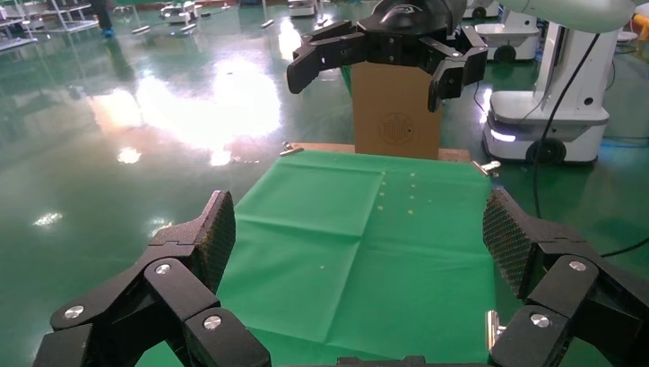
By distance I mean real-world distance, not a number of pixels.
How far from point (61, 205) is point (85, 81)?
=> 1.97 meters
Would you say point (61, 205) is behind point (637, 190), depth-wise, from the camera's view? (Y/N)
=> Y
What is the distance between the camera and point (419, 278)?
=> 0.71 meters
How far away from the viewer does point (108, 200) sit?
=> 2.05 meters
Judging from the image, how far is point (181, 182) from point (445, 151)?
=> 1.43 meters
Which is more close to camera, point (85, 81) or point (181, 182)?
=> Point (181, 182)
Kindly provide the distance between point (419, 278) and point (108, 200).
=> 1.87 meters
